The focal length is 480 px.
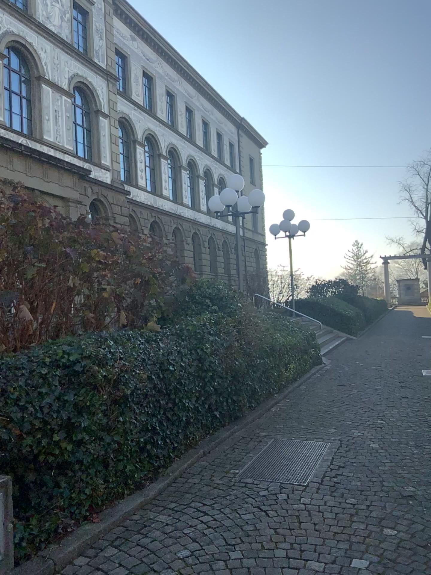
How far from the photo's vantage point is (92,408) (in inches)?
146

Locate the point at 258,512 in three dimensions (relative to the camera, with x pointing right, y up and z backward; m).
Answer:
(0.33, -1.77, -3.67)

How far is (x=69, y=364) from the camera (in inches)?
148

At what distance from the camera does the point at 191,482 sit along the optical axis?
13.9ft

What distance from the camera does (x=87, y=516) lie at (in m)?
3.50

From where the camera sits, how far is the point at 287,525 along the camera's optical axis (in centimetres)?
344

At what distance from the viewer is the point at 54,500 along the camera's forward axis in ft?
11.0

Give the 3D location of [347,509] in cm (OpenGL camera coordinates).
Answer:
(102, -175, -366)

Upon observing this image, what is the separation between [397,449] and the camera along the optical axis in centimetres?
491

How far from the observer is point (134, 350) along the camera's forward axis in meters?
4.44

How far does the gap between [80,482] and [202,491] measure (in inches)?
42.0

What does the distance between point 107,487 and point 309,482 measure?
1.72m

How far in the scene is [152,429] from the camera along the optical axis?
15.1 feet

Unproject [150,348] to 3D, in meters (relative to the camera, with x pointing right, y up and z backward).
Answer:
(-0.64, -0.67, -4.78)
